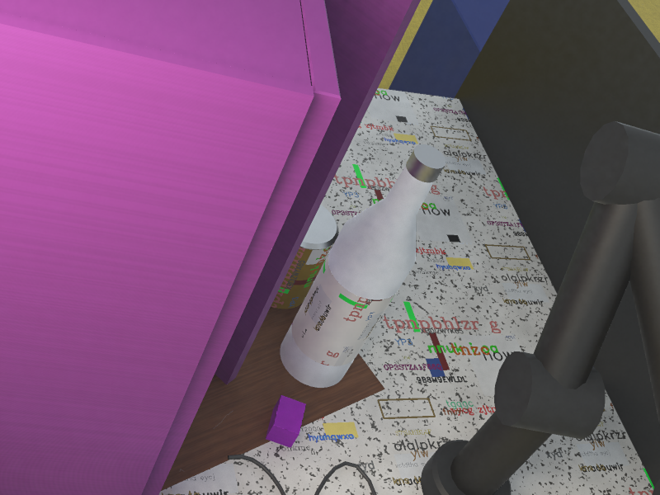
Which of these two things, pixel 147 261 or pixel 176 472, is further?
pixel 176 472

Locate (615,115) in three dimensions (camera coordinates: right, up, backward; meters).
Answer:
(0.349, 0.162, -1.123)

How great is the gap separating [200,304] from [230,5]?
17.1cm

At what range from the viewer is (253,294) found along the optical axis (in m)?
0.836

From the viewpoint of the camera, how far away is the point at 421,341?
41.83 inches

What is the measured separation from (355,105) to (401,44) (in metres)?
2.660

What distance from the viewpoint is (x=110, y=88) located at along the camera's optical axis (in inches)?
16.04

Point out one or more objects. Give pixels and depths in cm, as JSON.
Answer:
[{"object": "bottle", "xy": [360, 277], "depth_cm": 84.4}]

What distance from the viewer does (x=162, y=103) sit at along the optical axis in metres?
0.416

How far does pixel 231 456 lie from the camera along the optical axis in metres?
0.867

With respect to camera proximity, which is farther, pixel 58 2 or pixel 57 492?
pixel 57 492

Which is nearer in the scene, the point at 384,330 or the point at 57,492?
the point at 57,492

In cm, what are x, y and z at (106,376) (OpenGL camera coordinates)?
(-13.8, -8.0, -56.8)

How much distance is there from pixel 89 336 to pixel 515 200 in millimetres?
872

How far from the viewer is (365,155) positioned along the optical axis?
4.141 ft

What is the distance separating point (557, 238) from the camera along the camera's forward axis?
1212mm

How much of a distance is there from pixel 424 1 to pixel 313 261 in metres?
2.774

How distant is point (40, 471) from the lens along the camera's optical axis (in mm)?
643
